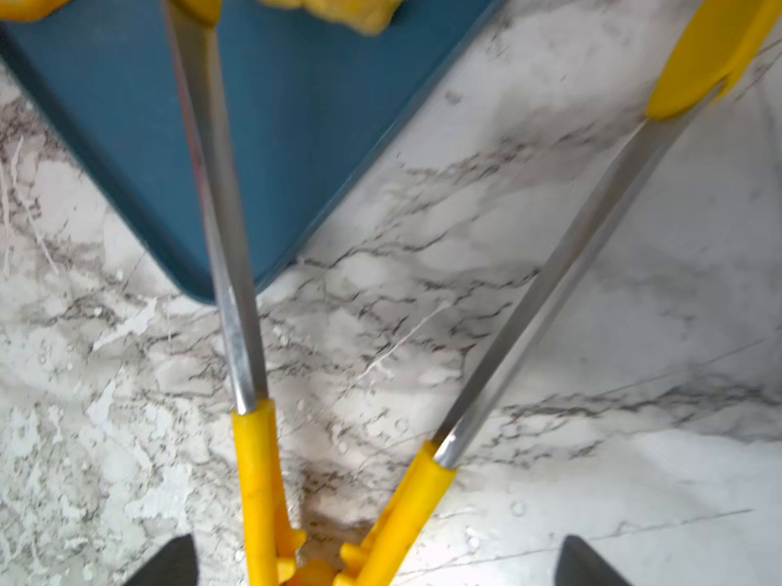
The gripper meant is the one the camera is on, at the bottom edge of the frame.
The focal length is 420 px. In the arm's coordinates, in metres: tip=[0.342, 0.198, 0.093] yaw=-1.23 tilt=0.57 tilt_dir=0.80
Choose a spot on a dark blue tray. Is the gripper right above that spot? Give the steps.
Dark blue tray: pixel (323, 87)
Where the gripper would land: (419, 493)
Gap right in the picture: about -0.046 m
Gap up in the picture: about 0.151 m
Picture right, in the arm's axes = (cos(yaw), sin(yaw)) = (cos(-1.23), sin(-1.23)) = (0.334, -0.942)
Picture up, in the arm's axes = (-sin(yaw), cos(yaw)) = (0.942, 0.334)
Move = gap right * picture right + gap up * picture up = -0.046 * (0.334, -0.942) + 0.151 * (0.942, 0.334) = (0.127, 0.094) m
Target = tip + move = (0.342, 0.198) + (0.127, 0.094) = (0.469, 0.292) m
Length of the move = sqrt(0.127^2 + 0.094^2) = 0.158 m
Lined up (within 0.02 m)? 0.158 >= 0.02, so no
